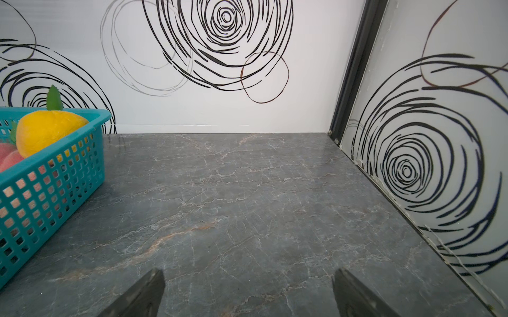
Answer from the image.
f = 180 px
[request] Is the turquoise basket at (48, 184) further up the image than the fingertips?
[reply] Yes.
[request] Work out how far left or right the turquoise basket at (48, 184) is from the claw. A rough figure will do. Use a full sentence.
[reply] The lateral move that lines the hand up with the turquoise basket is 225 millimeters to the left.
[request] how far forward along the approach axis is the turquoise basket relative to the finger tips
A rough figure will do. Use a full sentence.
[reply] The approach-axis offset between the TCP and the turquoise basket is 100 millimeters.
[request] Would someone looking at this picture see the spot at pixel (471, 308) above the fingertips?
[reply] No.
